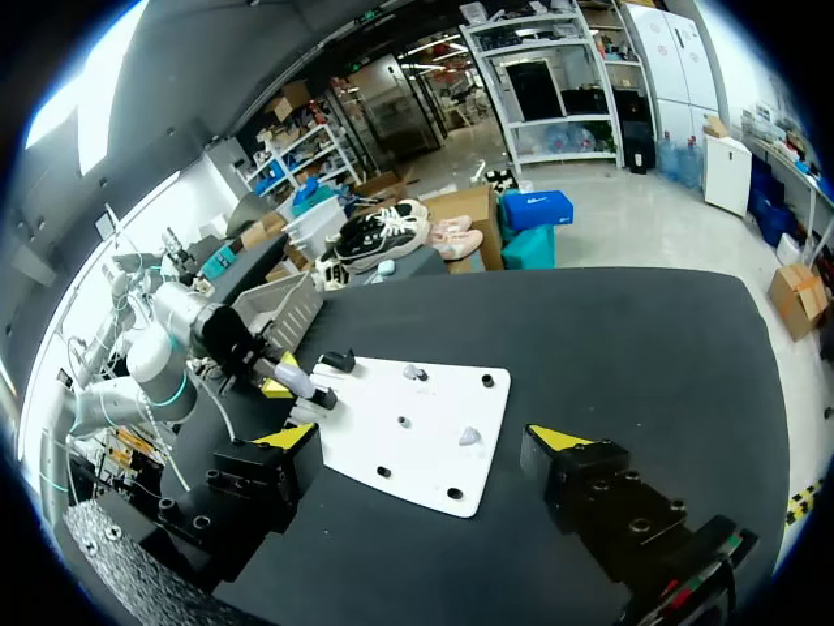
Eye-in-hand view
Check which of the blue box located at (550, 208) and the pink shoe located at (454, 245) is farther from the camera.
The blue box.
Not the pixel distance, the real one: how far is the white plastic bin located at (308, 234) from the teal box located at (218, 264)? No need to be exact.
About 89 cm.
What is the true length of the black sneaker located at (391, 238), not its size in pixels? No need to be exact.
About 29 cm.
